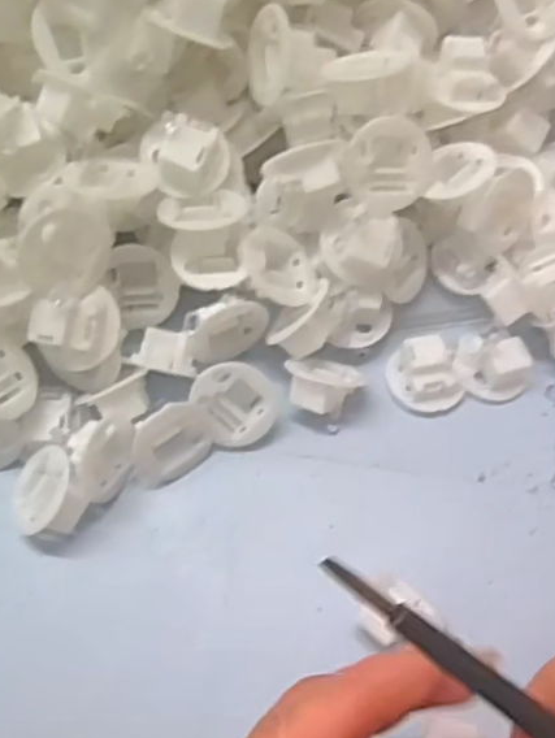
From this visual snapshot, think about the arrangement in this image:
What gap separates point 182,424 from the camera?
0.996 ft

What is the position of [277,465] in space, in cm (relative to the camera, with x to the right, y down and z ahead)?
(0.0, 3.9, 31.3)

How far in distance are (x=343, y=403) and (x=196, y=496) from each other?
70mm

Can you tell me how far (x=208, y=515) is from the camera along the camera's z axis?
302mm

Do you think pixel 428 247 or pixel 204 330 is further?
pixel 428 247

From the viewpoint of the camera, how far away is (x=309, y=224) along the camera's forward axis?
32.2 centimetres

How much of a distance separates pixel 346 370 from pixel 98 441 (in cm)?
9.9

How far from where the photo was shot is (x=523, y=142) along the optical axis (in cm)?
33.1

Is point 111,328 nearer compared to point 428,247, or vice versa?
point 111,328

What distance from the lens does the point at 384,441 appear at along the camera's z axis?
1.044ft

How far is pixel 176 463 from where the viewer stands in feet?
1.006

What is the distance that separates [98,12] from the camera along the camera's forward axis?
28.4 centimetres

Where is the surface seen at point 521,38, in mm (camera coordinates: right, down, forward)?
(94, -126, 318)

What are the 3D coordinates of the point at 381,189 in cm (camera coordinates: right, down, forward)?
(4.0, -6.7, 31.2)

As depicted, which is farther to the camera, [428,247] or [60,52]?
[428,247]

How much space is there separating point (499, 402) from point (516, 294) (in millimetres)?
44

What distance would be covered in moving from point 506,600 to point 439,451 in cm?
6.4

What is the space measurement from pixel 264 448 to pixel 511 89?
0.567ft

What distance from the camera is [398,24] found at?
0.321m

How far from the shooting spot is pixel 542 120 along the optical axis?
13.10 inches

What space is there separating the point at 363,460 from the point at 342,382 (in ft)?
0.107
